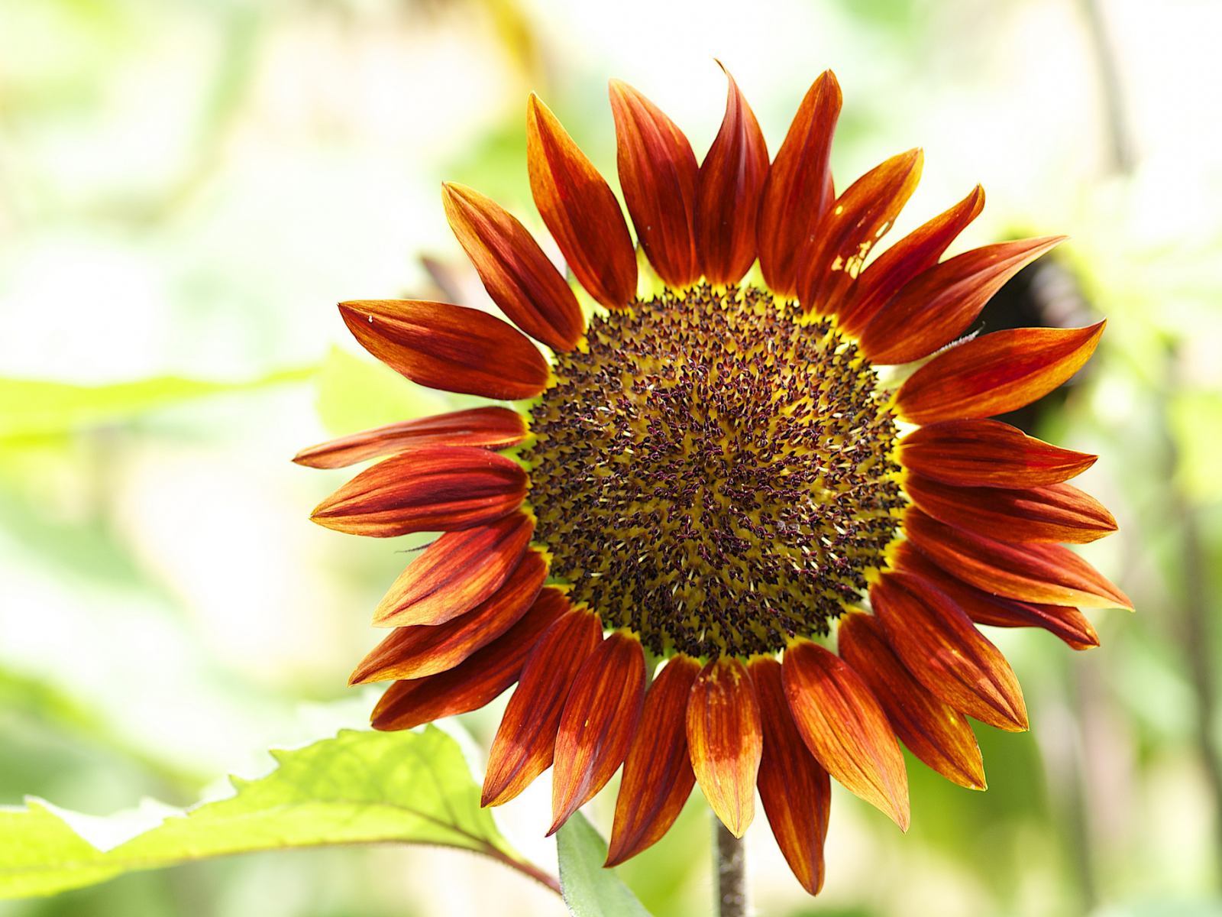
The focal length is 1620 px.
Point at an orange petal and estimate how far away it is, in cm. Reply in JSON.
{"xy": [790, 782], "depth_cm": 24.7}
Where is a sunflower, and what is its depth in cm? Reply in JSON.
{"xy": [718, 487], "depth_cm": 26.9}
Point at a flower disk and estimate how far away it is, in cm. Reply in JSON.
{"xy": [714, 471], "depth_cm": 26.8}
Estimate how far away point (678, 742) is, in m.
0.251
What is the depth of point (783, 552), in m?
0.265
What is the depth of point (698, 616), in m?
0.261
